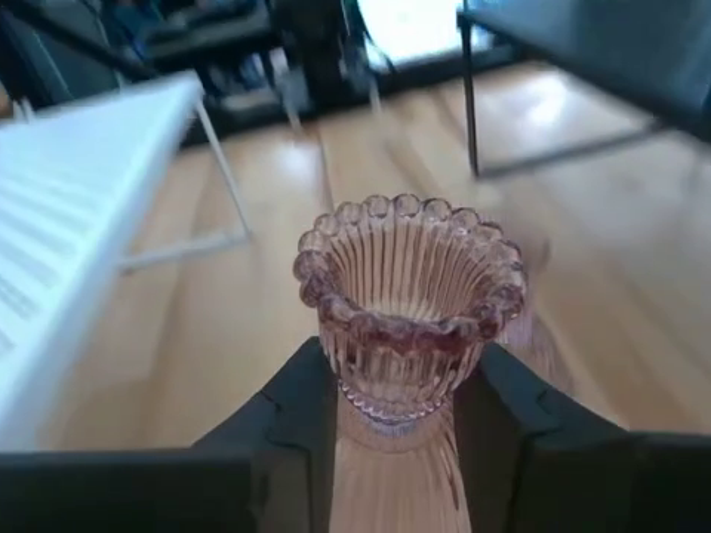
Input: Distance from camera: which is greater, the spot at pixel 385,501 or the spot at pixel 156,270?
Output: The spot at pixel 156,270.
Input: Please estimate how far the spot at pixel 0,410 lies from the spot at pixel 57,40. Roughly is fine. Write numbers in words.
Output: Fifty-nine centimetres.
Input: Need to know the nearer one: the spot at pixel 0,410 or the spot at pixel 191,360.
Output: The spot at pixel 0,410.
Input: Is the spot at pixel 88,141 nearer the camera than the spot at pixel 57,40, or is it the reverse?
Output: The spot at pixel 88,141.
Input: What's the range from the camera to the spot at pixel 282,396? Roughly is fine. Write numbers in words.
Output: Seven centimetres.
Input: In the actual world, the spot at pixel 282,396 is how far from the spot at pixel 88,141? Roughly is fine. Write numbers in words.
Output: Twenty-six centimetres.
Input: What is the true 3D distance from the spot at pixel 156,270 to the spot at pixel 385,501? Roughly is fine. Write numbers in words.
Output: Twenty-nine centimetres.
